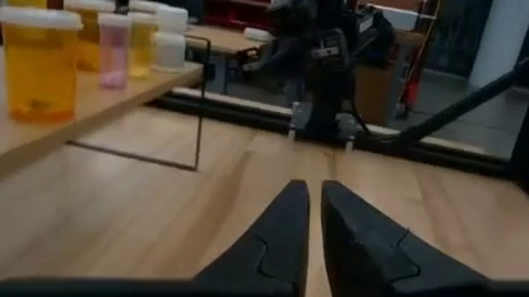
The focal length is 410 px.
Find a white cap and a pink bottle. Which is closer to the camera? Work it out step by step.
White cap: at (13, 14), depth ≈ 24.8 cm
Pink bottle: at (115, 23), depth ≈ 34.7 cm
Depths: 24.8 < 34.7
Closer to the camera: white cap
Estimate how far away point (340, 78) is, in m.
0.744
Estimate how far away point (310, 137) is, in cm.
78.0
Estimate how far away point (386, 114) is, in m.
2.782
